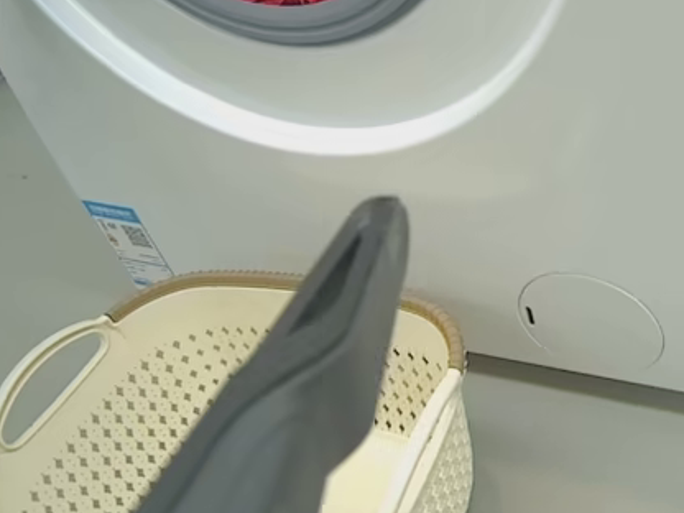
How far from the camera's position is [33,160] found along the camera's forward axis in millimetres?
1232

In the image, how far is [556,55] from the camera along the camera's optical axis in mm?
431

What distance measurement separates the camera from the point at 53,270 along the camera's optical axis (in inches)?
39.49

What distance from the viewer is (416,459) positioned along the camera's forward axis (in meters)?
0.45

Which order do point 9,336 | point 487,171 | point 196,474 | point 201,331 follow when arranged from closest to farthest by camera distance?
point 196,474, point 487,171, point 201,331, point 9,336

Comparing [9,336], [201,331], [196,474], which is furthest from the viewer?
[9,336]

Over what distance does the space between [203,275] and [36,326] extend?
0.36 metres

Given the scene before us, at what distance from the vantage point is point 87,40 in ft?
2.08

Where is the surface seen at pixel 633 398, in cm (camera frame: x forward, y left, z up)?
(61.3, -22.8, -11.4)

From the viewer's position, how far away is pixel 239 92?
0.61 meters

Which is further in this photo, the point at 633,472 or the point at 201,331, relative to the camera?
the point at 201,331

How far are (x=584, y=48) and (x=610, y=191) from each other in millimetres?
98

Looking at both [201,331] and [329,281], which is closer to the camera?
[329,281]

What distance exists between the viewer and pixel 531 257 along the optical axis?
0.55 meters

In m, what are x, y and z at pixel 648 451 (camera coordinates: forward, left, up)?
(0.572, -0.224, -0.145)

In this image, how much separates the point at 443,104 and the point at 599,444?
282 mm

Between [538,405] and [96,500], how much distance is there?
0.32 m

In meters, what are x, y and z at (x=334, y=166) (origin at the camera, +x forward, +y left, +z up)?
(0.580, 0.004, 0.063)

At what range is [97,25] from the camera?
637mm

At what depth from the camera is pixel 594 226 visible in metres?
0.50

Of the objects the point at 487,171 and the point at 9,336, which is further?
the point at 9,336

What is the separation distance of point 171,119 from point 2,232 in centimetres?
54.9

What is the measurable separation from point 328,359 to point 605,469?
0.54 meters
